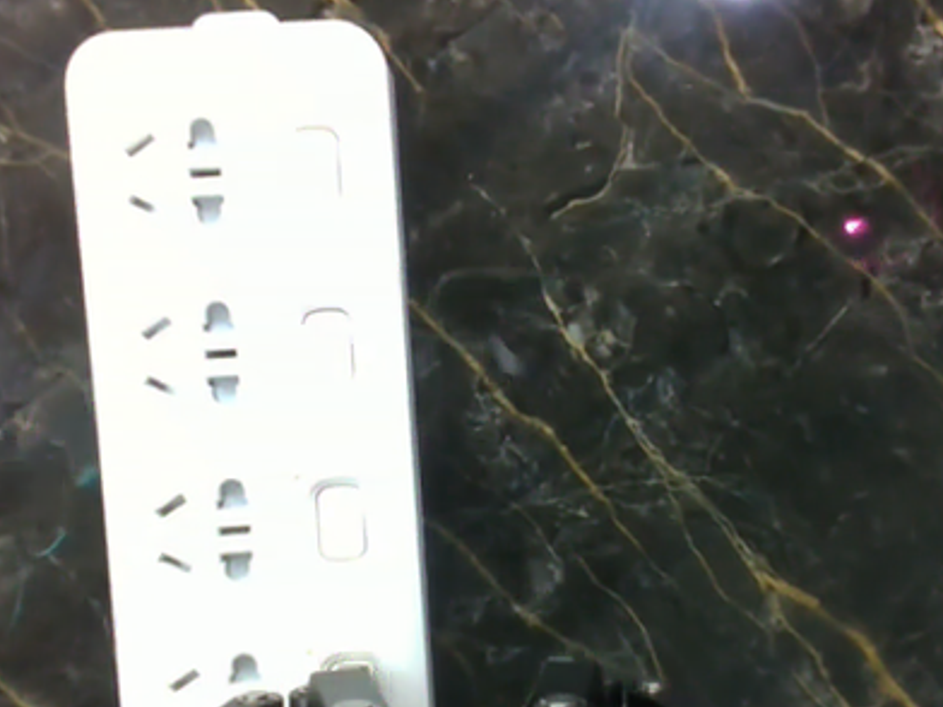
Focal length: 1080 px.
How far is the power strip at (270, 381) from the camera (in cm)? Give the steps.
Physical span ≈ 7.1 cm
Endpoints: (95, 397), (406, 370)
Apparent span = √((406 − 95)² + (397 − 370)²) = 312 px
Distance = focal length × physical span ÷ apparent span = 1080 × 7.1 ÷ 312 = 24.6 cm
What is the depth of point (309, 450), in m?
0.249
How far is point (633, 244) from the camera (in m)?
0.272
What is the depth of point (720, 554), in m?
0.278
